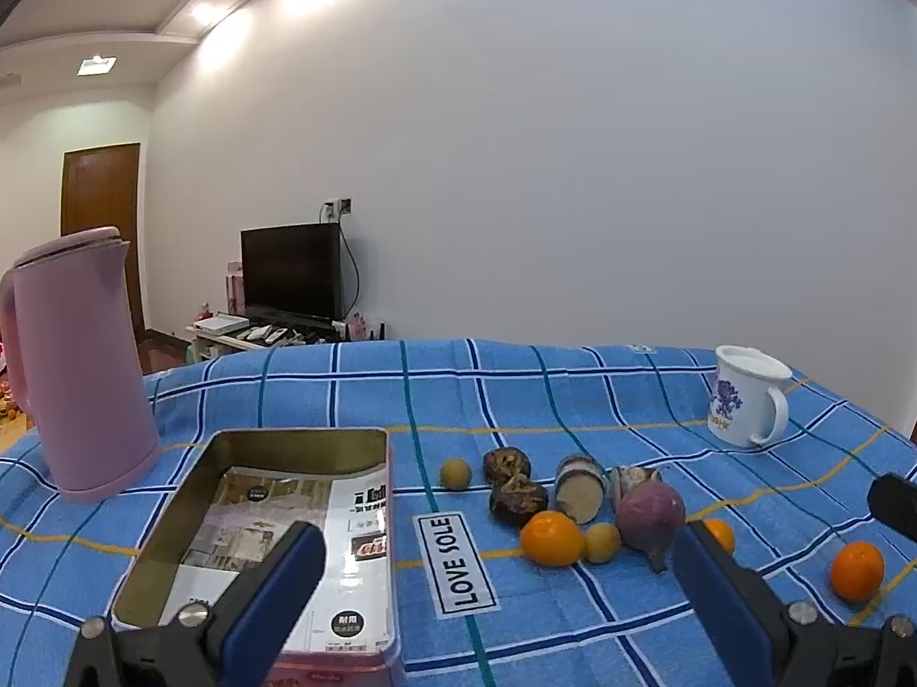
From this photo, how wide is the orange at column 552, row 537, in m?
About 0.041 m.
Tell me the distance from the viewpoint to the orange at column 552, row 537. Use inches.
About 9.8 in.
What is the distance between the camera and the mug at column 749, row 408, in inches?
About 15.9 in.
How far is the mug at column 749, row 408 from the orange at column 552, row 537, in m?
About 0.302 m.
